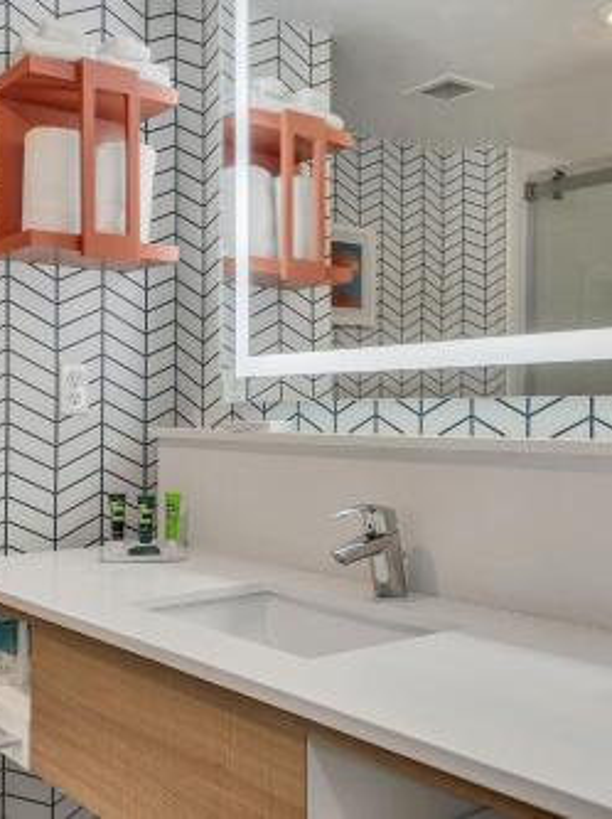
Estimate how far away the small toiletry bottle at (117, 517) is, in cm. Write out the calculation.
Edge pixels: (116, 492), (116, 542)
True size ≈ 10.1 cm
Size in the image = 542 - 492 = 50 px
Focal length ≈ 950 px
Depth = focal length × true size / size in the image = 950 × 10.1 / 50 = 191.9 cm
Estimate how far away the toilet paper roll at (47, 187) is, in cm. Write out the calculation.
Edge pixels: (52, 126), (52, 232)
True size ≈ 19.9 cm
Size in the image = 232 - 126 = 106 px
Depth = focal length × true size / size in the image = 950 × 19.9 / 106 = 178.3 cm
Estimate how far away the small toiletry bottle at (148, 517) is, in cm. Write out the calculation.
Edge pixels: (147, 491), (147, 544)
True size ≈ 10.6 cm
Size in the image = 544 - 491 = 53 px
Depth = focal length × true size / size in the image = 950 × 10.6 / 53 = 190.0 cm
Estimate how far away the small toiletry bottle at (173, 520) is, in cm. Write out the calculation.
Edge pixels: (173, 490), (173, 544)
True size ≈ 10.9 cm
Size in the image = 544 - 490 = 54 px
Depth = focal length × true size / size in the image = 950 × 10.9 / 54 = 191.8 cm
